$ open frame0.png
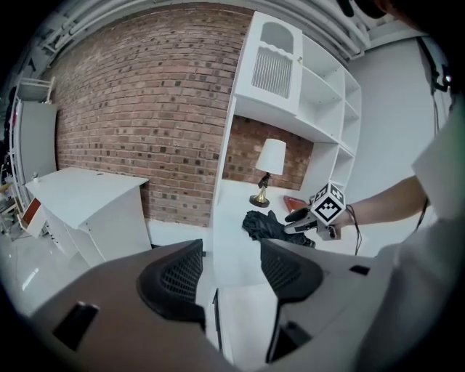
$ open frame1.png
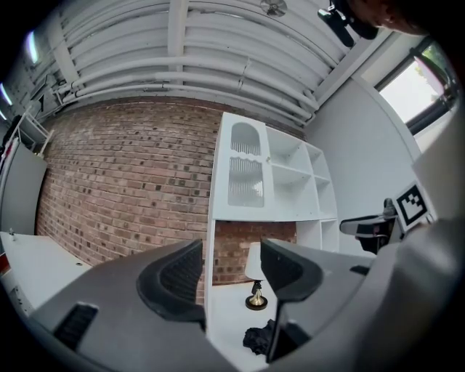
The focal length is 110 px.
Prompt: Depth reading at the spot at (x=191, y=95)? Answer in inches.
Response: about 40.9 in

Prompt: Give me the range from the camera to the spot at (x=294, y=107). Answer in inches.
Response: about 41.8 in

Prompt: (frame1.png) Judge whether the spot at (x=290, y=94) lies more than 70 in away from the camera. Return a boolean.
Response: false

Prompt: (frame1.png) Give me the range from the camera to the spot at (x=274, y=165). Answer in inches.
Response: about 24.8 in

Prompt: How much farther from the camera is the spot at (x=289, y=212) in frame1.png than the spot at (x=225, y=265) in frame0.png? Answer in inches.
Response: 23.3 in

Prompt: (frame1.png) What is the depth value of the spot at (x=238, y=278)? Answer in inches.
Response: about 25.4 in

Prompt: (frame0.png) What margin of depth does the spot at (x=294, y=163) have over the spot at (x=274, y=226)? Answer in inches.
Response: about 19.5 in

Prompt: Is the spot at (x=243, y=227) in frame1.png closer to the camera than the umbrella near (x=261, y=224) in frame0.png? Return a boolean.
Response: false

